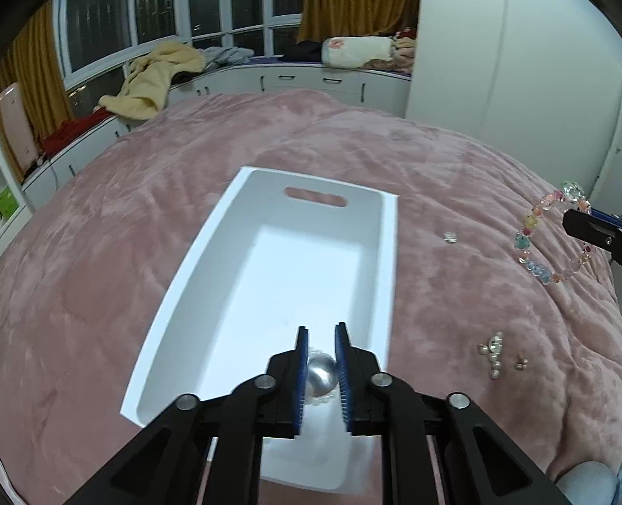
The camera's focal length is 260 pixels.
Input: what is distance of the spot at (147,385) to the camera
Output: approx. 5.6 inches
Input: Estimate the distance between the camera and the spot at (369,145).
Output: approx. 21.3 inches
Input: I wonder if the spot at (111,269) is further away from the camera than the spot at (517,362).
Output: yes
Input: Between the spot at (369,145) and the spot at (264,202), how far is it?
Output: approx. 13.6 inches
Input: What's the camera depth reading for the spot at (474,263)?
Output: approx. 12.8 inches
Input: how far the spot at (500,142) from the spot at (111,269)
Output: approx. 62.1 inches
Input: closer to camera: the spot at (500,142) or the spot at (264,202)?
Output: the spot at (264,202)
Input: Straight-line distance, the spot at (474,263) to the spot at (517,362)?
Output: approx. 6.4 inches
